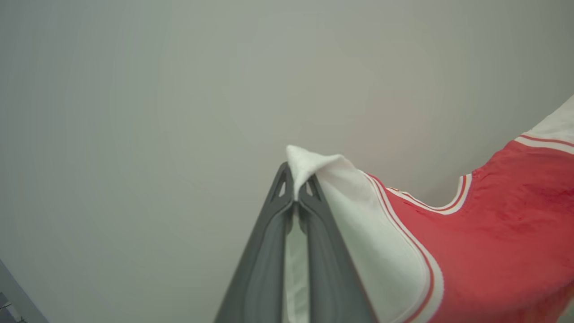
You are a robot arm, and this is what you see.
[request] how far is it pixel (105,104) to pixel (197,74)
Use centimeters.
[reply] Roughly 11.6 cm
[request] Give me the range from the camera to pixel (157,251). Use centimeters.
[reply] Roughly 30.4 cm
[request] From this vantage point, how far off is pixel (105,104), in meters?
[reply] Roughly 0.256 m
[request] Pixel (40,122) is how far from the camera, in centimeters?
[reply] Roughly 24.9 cm
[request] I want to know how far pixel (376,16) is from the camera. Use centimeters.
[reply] Roughly 31.0 cm
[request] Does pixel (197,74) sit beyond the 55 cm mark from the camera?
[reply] Nope
